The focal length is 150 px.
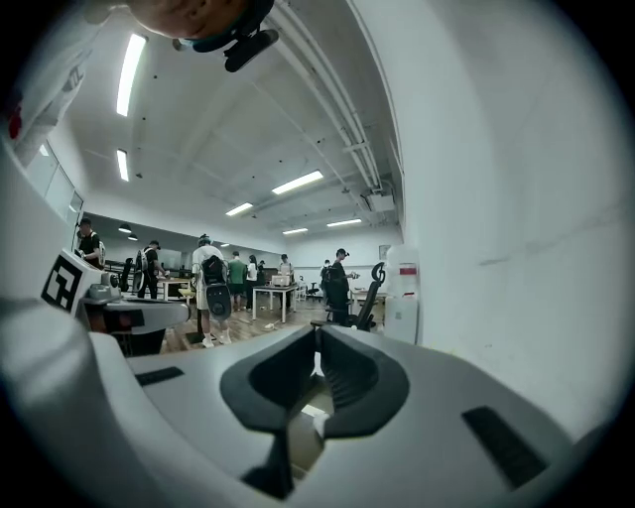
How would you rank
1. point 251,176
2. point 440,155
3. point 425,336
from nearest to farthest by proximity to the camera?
point 440,155, point 425,336, point 251,176

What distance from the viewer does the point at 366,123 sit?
2.030 m

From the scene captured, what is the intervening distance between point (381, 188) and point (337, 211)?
253.4 cm

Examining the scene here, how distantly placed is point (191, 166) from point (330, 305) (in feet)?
15.180

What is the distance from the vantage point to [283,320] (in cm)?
295.7

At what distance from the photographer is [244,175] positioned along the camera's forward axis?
346.5 centimetres

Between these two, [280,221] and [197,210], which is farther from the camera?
[280,221]

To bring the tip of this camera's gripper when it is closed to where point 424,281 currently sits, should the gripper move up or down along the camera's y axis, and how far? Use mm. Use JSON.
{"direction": "down", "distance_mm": 144}

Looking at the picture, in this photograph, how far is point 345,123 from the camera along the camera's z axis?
5.993 feet

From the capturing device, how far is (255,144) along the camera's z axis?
2565mm

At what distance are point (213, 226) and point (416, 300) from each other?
19.433 feet

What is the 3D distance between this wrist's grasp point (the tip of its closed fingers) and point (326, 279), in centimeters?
182.7

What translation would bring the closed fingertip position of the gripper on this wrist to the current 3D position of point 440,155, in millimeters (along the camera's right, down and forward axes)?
(359, -336, 213)

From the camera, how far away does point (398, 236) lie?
465.8 centimetres

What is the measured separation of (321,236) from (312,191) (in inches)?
74.74

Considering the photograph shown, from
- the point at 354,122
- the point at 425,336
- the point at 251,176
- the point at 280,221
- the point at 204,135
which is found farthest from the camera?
the point at 280,221

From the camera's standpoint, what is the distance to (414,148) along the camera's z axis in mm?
616

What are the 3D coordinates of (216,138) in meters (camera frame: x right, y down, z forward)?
(-2.096, -2.348, 2.278)

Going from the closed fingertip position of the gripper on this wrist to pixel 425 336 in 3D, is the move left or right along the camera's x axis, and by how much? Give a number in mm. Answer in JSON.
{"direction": "right", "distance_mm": 672}

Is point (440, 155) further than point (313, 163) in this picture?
No

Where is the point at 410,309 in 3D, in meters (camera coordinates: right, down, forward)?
(0.776, 0.481, 1.116)

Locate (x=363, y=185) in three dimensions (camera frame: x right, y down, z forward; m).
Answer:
(1.156, -1.748, 3.597)

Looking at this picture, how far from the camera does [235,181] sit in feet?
12.043

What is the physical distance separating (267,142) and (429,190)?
3.177m

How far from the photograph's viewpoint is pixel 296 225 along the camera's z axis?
5.683 m

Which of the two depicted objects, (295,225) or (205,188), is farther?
(295,225)

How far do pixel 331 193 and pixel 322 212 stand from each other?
121.4 centimetres
